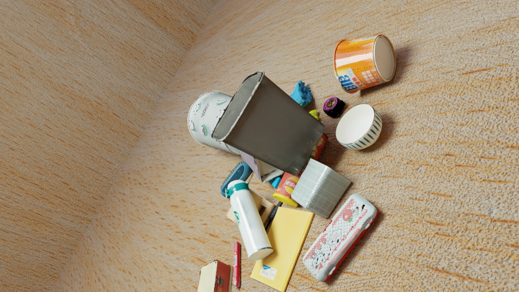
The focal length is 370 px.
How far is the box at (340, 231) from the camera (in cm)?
80.9
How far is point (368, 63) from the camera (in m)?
0.929
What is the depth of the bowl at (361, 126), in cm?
91.5
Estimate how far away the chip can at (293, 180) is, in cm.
102.2
